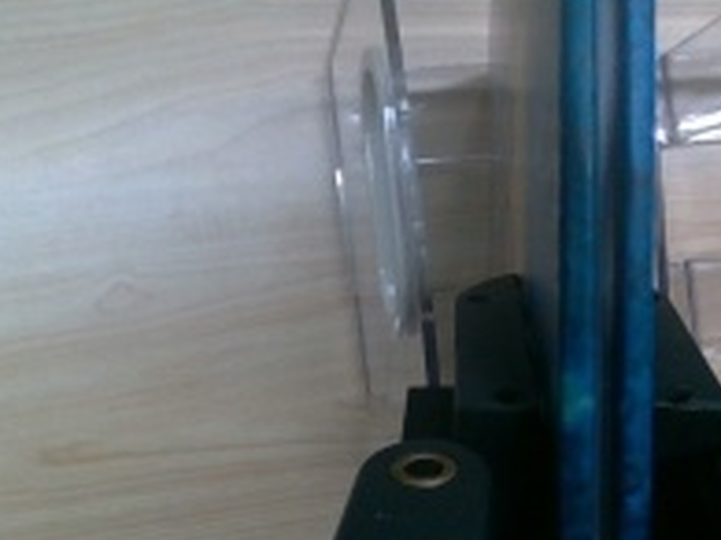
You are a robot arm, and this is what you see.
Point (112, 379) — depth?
33.2 cm
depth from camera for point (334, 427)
34.2 cm
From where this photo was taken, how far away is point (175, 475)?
33.3 cm
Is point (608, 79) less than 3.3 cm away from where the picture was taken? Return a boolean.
false
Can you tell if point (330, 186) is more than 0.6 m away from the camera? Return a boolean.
false
